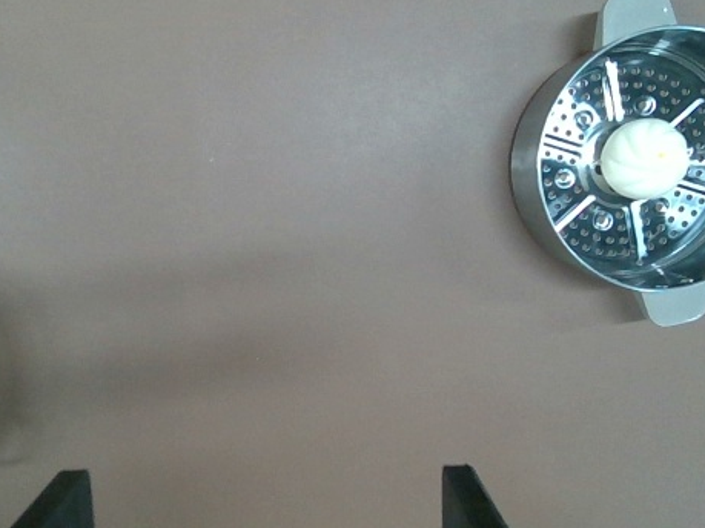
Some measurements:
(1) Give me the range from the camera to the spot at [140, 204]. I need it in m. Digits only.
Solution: 0.602
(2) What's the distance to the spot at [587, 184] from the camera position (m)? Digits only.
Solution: 0.622
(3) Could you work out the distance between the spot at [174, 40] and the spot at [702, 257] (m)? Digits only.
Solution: 0.571
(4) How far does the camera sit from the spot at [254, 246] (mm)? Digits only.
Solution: 614
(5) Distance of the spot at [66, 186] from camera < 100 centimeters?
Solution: yes
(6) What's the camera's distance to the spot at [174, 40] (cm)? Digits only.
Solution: 57.9
